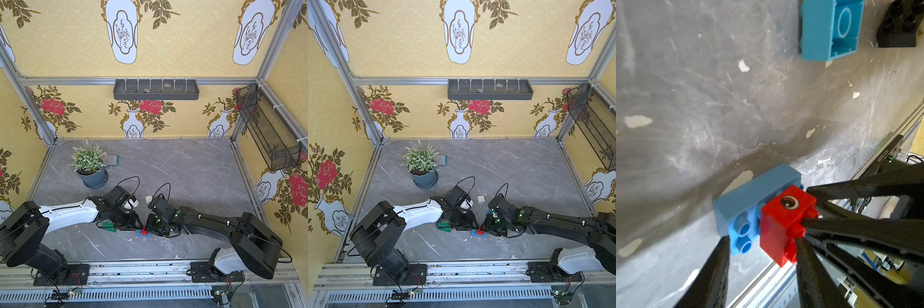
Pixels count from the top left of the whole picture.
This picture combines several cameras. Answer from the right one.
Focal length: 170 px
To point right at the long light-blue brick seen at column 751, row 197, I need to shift 0.5 centimeters to the left and 1.4 centimeters up.
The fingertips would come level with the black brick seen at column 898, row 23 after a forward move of 13.0 centimeters.
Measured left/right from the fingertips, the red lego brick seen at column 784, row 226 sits 1.3 centimeters to the right.
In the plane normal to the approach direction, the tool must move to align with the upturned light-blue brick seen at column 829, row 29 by 3.6 centimeters to the right and 10.0 centimeters up.
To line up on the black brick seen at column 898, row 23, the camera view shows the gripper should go up.
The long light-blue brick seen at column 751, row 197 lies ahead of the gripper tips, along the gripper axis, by 2.2 centimeters.
